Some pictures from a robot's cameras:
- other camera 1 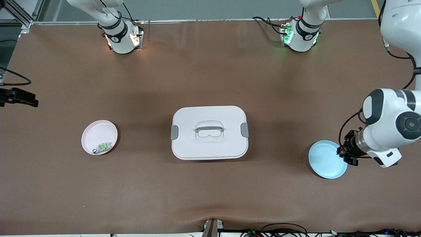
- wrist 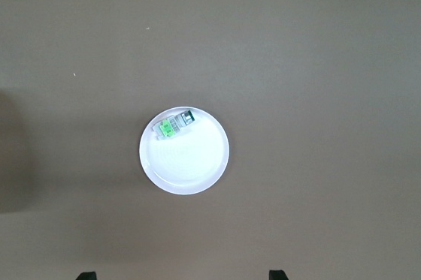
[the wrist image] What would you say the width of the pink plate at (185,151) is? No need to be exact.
0.19 m.
